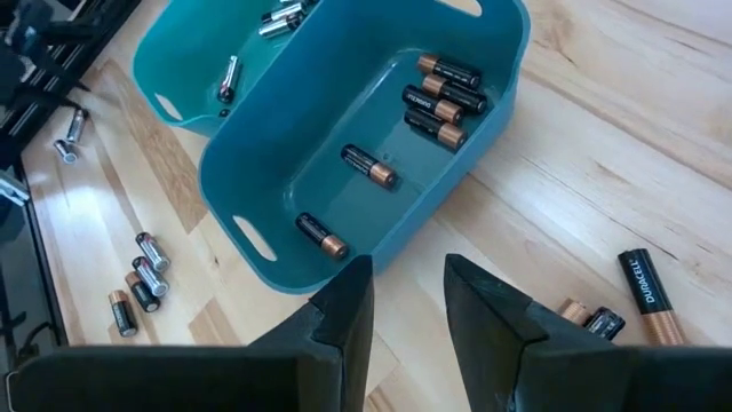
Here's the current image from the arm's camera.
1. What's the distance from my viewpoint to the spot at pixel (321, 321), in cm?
It's roughly 6.7 cm from the lens.
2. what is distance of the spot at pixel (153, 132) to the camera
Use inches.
Looks like 17.3 in.
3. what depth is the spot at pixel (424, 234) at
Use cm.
The camera is 25.7 cm from the spot at pixel (424, 234).
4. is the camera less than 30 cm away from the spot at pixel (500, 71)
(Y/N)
Y
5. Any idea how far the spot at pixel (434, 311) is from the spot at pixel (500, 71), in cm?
Estimated: 16.6 cm.
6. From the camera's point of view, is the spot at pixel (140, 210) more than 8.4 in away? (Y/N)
Y
